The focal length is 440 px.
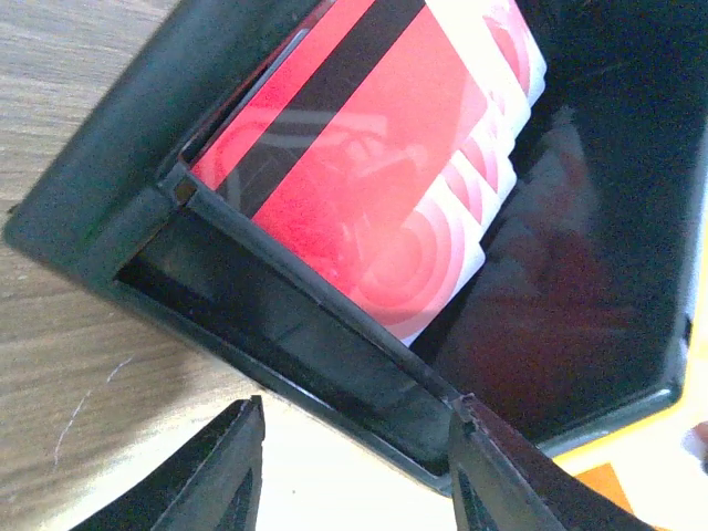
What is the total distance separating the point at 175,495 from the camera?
0.06 meters

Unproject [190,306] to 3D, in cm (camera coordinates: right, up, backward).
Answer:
(-2.7, -0.6, -7.2)

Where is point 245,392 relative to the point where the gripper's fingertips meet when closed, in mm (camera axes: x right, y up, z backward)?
(-29, 2, -20)

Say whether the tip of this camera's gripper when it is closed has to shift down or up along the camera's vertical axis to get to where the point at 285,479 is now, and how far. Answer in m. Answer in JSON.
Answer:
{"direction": "down", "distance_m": 0.025}

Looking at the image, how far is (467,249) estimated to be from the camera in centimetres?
14.4

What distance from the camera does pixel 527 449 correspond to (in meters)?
0.07

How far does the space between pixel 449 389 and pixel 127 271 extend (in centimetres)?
7.0

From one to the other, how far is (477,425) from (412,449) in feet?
0.10

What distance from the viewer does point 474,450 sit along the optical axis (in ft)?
0.26

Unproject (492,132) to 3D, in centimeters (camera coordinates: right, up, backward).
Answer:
(4.7, 4.6, -14.5)

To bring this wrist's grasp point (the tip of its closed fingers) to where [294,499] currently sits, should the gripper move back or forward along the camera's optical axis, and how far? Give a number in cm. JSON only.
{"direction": "forward", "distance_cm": 2.9}

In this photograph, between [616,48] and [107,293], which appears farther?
[616,48]

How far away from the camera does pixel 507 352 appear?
4.84 inches

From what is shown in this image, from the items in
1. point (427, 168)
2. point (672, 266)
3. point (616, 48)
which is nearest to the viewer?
point (672, 266)

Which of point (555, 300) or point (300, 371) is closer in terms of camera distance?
point (300, 371)

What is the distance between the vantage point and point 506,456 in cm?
6.6

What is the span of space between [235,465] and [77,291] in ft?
0.17

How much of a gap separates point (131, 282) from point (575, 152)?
149 millimetres

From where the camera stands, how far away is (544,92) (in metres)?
0.19

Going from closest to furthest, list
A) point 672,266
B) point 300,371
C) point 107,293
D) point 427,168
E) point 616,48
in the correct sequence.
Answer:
point 107,293
point 300,371
point 672,266
point 427,168
point 616,48

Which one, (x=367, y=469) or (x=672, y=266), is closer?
(x=672, y=266)

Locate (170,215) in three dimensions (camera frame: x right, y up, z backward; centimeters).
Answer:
(-2.6, 0.8, -6.1)

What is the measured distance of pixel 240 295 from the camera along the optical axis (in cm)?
7.3

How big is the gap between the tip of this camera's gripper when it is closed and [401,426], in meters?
0.01

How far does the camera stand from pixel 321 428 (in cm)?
13.0

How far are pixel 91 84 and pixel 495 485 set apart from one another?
11.3cm

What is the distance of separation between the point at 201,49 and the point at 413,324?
0.332 feet
